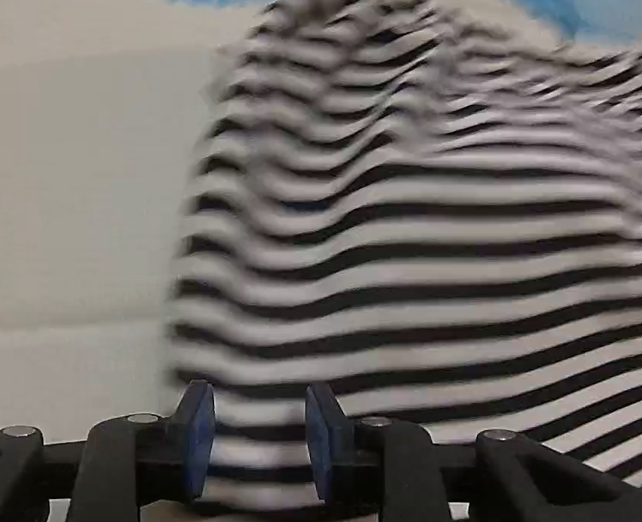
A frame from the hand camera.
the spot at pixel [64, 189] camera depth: 8.3 in
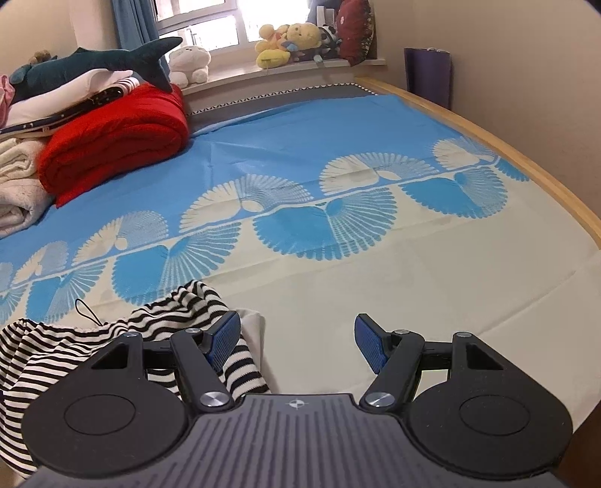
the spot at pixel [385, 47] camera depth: 40.1 in
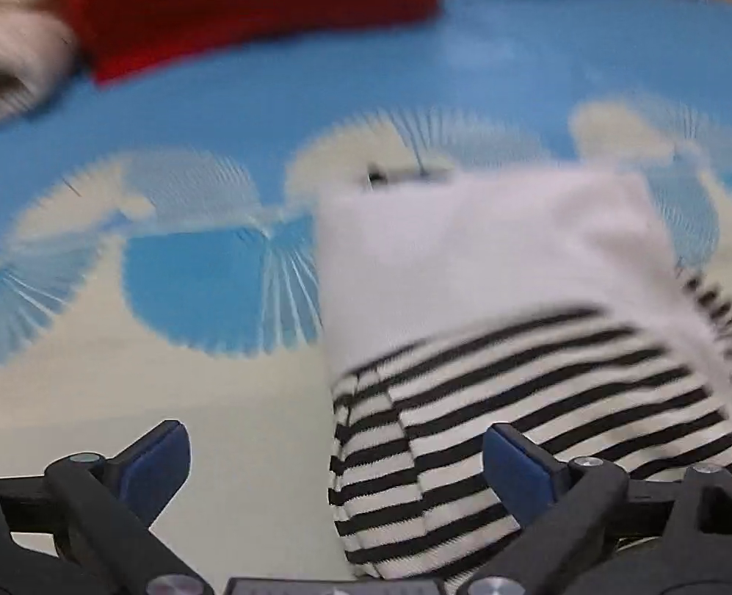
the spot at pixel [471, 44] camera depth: 27.5 in
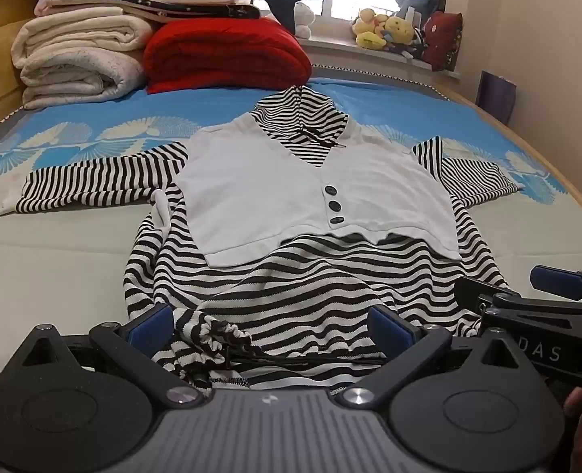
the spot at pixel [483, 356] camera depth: 2.8 in
